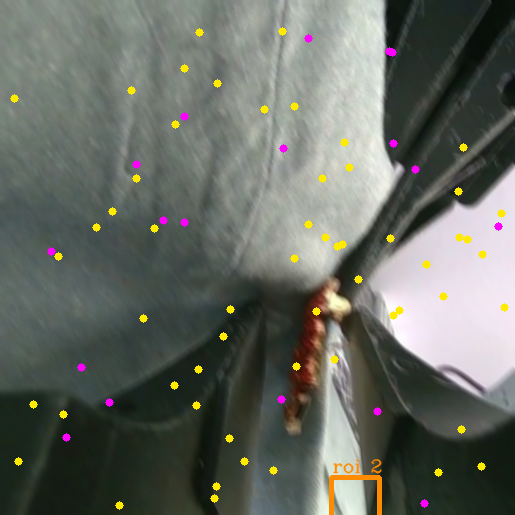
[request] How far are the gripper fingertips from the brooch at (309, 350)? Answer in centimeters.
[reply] 1.4 cm.
